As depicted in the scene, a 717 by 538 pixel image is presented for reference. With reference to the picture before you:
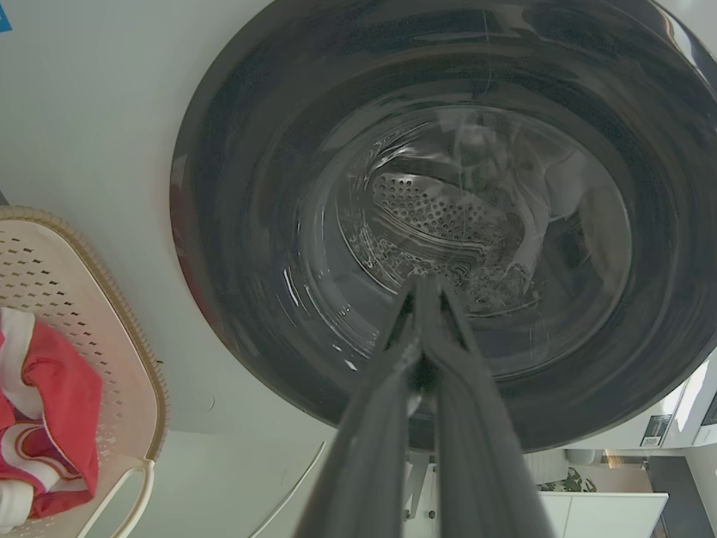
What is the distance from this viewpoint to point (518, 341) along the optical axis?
1.419 ft

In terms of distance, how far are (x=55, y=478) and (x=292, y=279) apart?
0.982 ft

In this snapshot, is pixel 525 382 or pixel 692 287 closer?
pixel 692 287

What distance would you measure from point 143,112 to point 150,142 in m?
0.03

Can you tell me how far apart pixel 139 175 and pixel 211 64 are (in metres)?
0.13

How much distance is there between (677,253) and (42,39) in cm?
52.0

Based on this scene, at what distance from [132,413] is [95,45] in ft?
1.19

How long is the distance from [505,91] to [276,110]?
16.4 centimetres

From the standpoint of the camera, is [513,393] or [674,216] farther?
[513,393]

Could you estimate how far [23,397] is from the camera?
16.18 inches

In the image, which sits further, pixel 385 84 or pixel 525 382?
pixel 525 382

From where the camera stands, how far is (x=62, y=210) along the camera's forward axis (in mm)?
442

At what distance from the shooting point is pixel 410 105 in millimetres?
316

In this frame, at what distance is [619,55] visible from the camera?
0.769 ft

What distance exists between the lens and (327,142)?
13.31 inches

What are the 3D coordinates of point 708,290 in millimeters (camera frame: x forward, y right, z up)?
(294, 279, -17)

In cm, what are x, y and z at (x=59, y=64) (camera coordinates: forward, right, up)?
(35.4, -23.3, 16.0)

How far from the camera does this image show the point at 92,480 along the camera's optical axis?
0.44m

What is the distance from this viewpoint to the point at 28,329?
423mm

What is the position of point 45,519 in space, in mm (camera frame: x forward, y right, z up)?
(425, -299, -241)

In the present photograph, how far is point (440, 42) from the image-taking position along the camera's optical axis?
0.27 m
